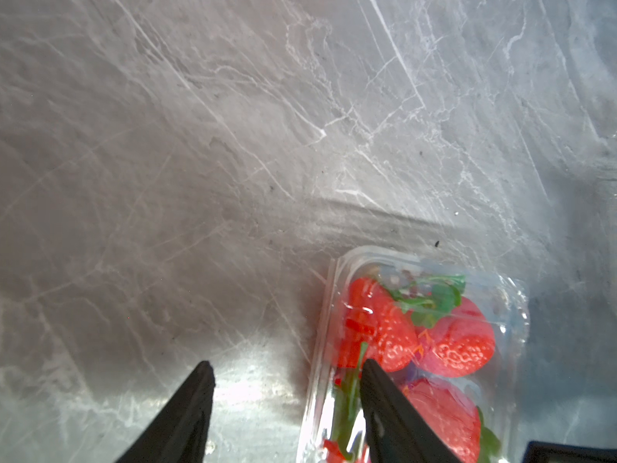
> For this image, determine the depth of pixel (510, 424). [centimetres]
Approximately 19 cm.
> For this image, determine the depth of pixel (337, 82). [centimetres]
Approximately 14 cm.
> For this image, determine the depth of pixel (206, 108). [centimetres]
Approximately 11 cm.
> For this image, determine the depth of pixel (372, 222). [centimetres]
Approximately 15 cm.
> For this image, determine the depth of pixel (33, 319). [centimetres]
Approximately 9 cm.
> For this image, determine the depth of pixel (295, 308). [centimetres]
Approximately 13 cm.
